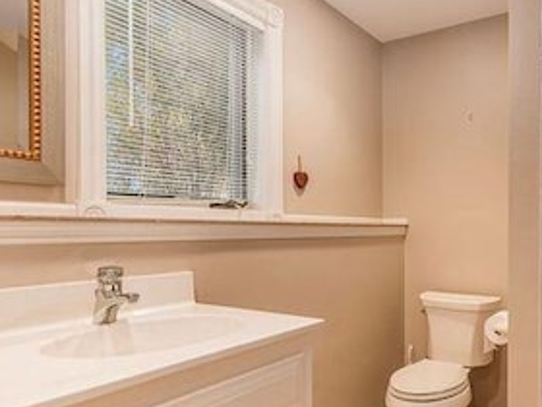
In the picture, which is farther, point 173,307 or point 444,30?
point 444,30

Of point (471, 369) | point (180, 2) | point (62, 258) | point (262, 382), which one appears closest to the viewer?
point (262, 382)

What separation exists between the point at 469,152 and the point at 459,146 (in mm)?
67

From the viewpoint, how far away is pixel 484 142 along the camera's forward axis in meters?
2.20

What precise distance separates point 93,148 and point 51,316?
0.49 metres

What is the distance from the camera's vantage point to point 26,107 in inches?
55.1

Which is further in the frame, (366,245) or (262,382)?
(366,245)

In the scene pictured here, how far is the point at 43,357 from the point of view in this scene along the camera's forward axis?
3.51ft

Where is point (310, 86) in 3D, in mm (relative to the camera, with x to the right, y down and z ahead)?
(234, -562, 2203)

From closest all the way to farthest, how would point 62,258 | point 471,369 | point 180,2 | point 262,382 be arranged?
1. point 262,382
2. point 62,258
3. point 180,2
4. point 471,369

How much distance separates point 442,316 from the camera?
2115 mm

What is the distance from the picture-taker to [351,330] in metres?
2.17

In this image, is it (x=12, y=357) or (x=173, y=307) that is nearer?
(x=12, y=357)

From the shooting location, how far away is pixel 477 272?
219 centimetres

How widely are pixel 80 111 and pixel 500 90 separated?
6.22 ft

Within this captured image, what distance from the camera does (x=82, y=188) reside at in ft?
4.79

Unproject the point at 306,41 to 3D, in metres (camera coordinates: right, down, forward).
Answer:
(0.22, -0.77, 2.20)

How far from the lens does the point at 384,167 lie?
2634mm

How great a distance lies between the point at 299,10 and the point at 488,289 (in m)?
1.71

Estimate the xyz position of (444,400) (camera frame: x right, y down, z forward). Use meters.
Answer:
(0.72, 0.82, 1.64)

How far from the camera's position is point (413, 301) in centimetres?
248

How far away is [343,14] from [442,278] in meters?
1.55

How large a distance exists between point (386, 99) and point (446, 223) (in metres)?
0.86
